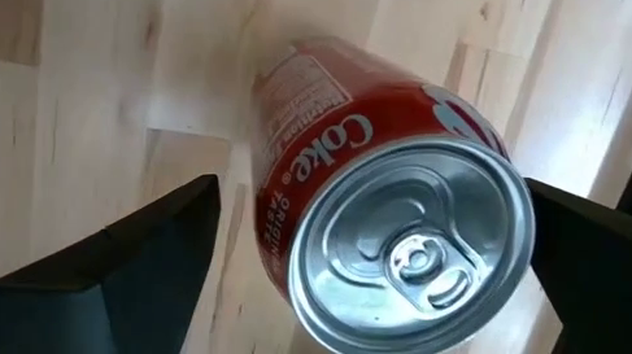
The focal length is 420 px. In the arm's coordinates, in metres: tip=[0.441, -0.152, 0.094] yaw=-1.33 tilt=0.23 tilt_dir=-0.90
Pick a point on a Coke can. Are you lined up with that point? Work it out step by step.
Coke can: pixel (387, 219)
Where the gripper would land: (377, 191)
Offset right in the picture: about -0.006 m (measured in the arm's xy plane; from this camera angle, the point appears right of the landing spot)
Offset up in the picture: about 0.006 m (measured in the arm's xy plane; from this camera angle, the point appears below the landing spot)
Picture right, in the arm's axes = (cos(yaw), sin(yaw)) = (cos(-1.33), sin(-1.33)) = (0.238, -0.971)
Picture up, in the arm's axes = (-sin(yaw), cos(yaw)) = (0.971, 0.238)
Move = offset right * picture right + offset up * picture up = -0.006 * (0.238, -0.971) + 0.006 * (0.971, 0.238) = (0.004, 0.007) m
New position = tip + move = (0.441, -0.152) + (0.004, 0.007) = (0.445, -0.145) m
Length of the move = sqrt(0.004^2 + 0.007^2) = 0.008 m
Lined up (within 0.02 m)? 0.008 < 0.02, so yes
